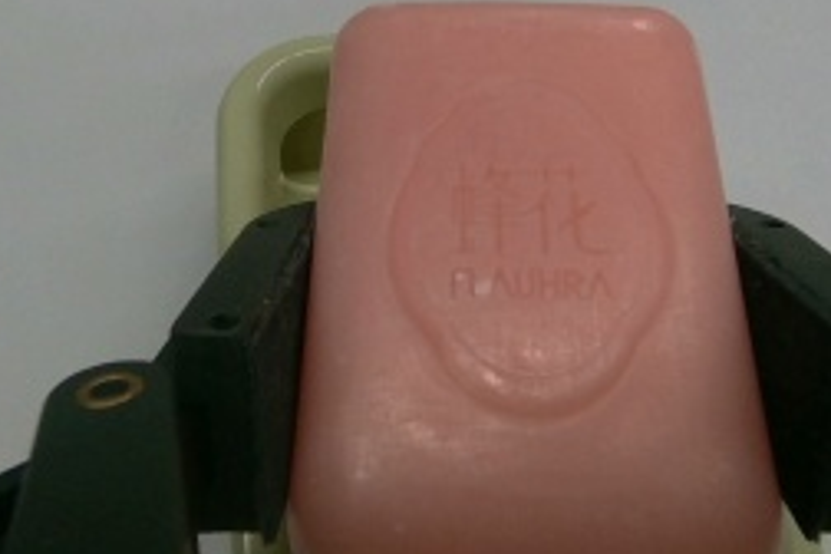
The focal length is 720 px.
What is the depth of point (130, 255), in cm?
15.3
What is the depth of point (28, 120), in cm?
16.8
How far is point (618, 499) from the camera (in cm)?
6.6
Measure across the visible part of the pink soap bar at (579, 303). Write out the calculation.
Real size ≈ 4.6 cm
Endpoints: (311, 303), (740, 303)
Size in pixels = 740 − 311 = 429 px
